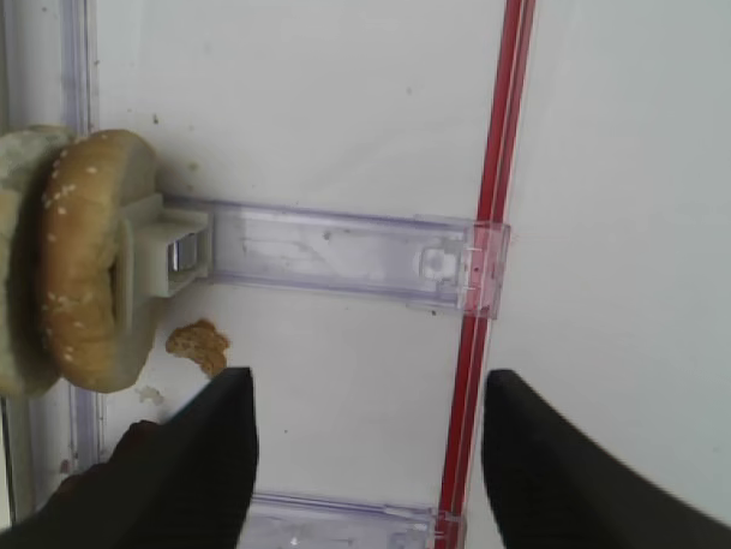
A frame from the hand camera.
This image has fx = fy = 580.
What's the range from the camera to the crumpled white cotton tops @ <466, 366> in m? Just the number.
Not in this picture
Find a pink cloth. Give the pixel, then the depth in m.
Not in this picture
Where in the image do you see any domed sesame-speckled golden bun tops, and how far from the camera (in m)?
<85, 260>, 0.162 m
